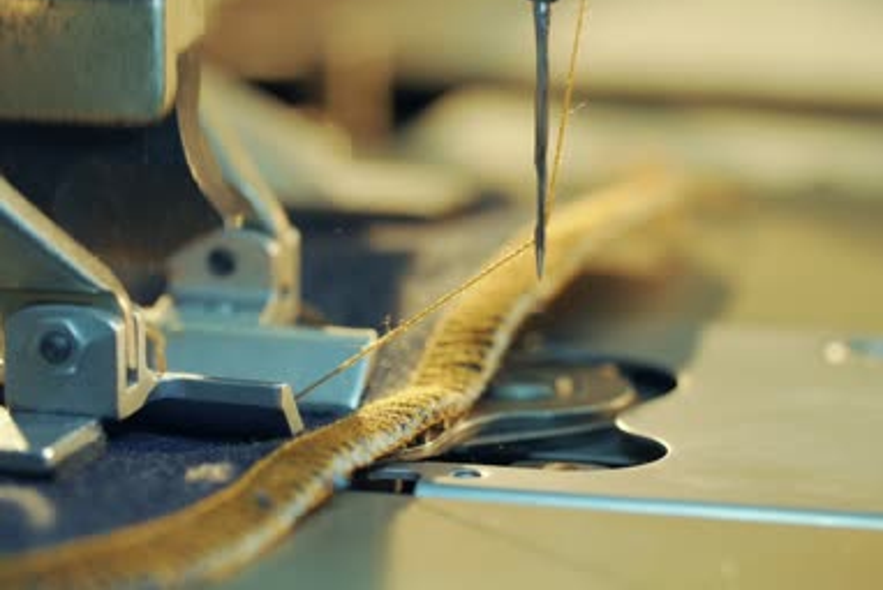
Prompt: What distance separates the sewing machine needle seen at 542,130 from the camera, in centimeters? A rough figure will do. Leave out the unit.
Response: 22

